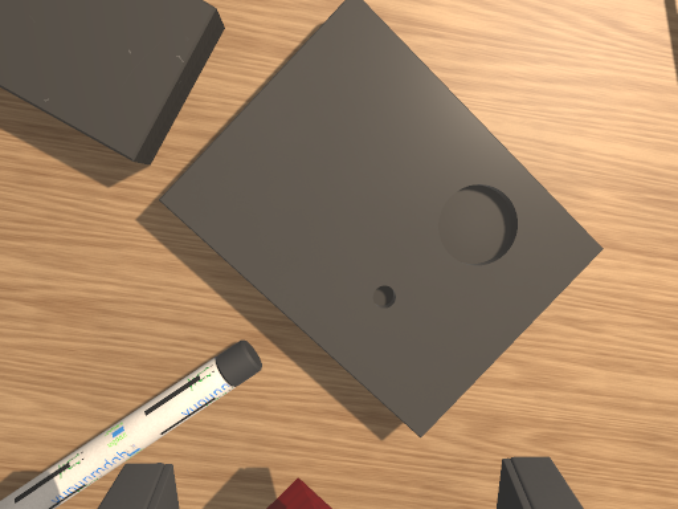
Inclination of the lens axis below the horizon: 82 degrees
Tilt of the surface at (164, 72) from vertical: 90 degrees
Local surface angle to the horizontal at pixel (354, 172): 0 degrees
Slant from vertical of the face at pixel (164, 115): 1 degree
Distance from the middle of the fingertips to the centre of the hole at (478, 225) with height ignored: 3in
